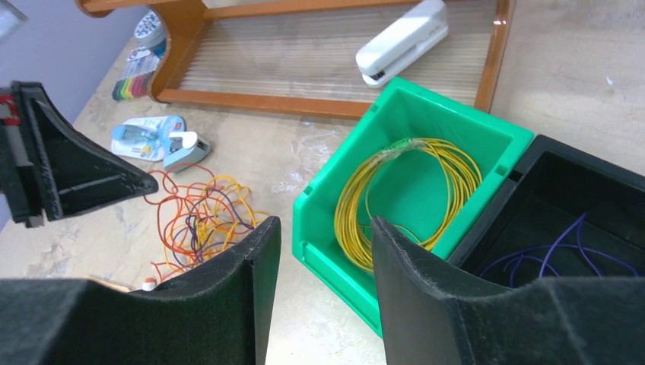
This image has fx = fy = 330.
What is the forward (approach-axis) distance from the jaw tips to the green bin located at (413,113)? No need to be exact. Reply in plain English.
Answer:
The approach depth from the fingertips to the green bin located at (413,113) is about 6 in.
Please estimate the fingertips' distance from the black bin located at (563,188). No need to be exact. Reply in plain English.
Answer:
Distance from the claw tips to the black bin located at (563,188) is estimated at 7 in.
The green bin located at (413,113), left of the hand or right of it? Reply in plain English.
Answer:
With respect to the fingers, the green bin located at (413,113) is located on the right.
